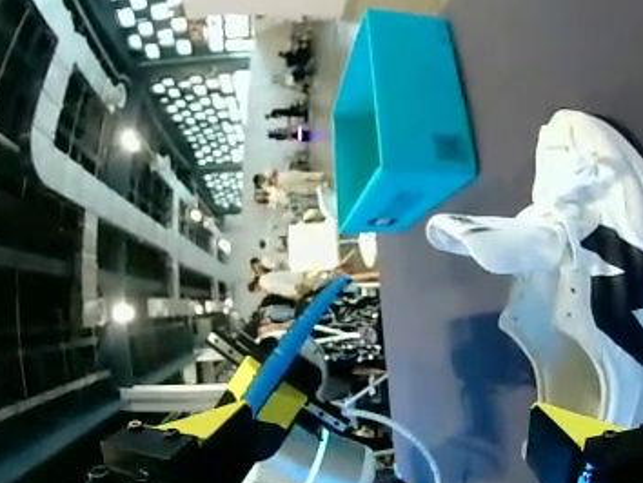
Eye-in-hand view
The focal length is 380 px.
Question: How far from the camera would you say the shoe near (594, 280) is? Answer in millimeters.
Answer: 200 millimeters or so.

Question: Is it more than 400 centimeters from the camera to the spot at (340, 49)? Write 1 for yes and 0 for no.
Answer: 1

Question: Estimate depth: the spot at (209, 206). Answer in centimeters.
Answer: Roughly 774.4 centimeters.

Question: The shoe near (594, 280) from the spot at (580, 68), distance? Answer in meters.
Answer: Just about 0.223 meters.

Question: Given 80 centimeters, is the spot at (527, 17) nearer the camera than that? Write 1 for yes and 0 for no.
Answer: 1

